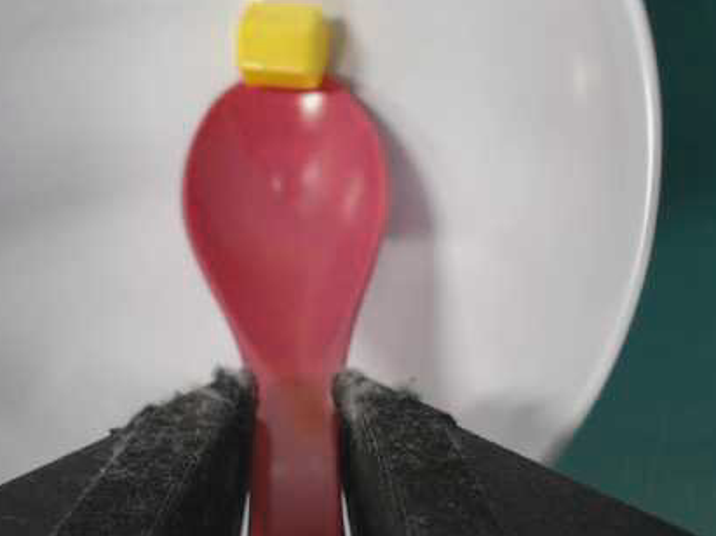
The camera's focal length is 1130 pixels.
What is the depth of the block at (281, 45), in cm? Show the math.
Real span ~ 1.7 cm
Endpoints: (237, 45), (328, 45)
Apparent span = 328 - 237 = 91 px
Depth = focal length * real span / apparent span = 1130 * 1.7 / 91 = 21.1 cm
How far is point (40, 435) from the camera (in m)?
0.214
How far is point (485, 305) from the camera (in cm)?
20.1
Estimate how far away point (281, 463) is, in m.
0.141
